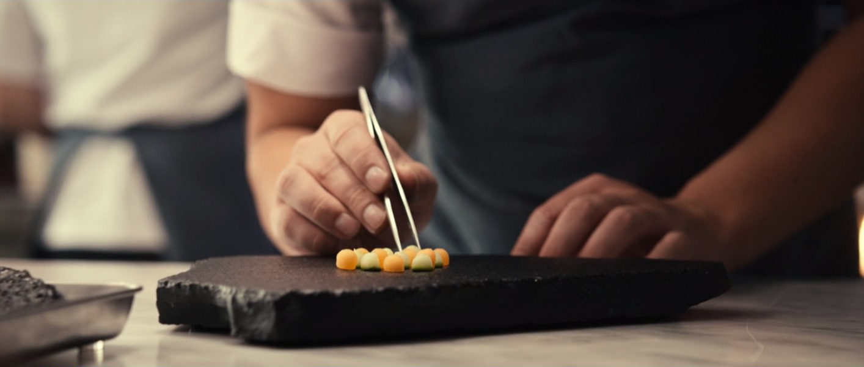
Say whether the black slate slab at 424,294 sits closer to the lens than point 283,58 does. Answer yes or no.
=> yes
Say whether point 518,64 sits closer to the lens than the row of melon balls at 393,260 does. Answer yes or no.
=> no
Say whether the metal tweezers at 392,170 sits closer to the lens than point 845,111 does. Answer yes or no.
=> yes
